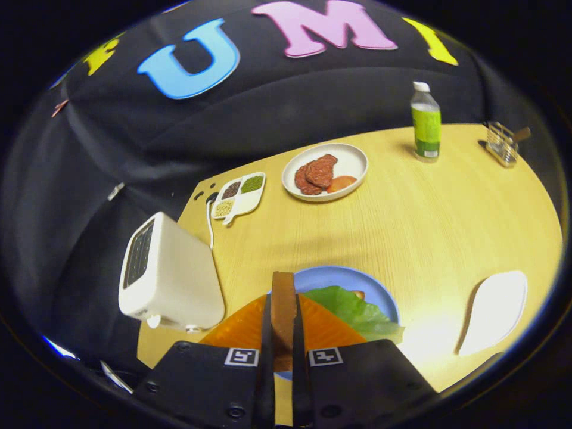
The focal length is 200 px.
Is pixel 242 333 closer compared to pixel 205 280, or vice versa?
pixel 242 333

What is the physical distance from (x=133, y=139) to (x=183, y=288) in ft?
2.513

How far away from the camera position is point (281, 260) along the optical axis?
34.3 centimetres

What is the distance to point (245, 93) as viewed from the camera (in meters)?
0.458

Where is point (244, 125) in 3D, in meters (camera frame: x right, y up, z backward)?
(-0.131, 0.328, -0.556)

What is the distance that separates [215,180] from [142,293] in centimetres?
58.1

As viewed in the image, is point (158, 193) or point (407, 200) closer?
point (407, 200)

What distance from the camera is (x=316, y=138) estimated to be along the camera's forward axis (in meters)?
0.581

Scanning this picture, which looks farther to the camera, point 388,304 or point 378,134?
point 378,134

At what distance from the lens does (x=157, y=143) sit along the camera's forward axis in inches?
23.80

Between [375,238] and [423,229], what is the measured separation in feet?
0.292

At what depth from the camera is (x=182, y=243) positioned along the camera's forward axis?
0.301 metres

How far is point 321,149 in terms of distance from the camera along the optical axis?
48.9cm

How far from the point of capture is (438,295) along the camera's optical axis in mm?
188

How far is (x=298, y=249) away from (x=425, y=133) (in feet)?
1.237

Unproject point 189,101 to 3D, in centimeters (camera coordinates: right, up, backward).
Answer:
(-30.5, 41.8, -46.7)

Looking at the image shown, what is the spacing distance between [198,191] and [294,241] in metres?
0.517

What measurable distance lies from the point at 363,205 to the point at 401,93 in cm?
45.1

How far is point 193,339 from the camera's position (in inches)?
10.94

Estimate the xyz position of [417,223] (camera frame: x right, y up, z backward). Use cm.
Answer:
(22.4, -1.4, -27.8)

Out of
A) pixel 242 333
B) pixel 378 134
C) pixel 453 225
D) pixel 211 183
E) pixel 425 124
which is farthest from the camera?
pixel 211 183

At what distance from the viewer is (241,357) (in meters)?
0.058

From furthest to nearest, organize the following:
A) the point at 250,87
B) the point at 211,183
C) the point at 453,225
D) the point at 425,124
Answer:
the point at 211,183
the point at 250,87
the point at 425,124
the point at 453,225
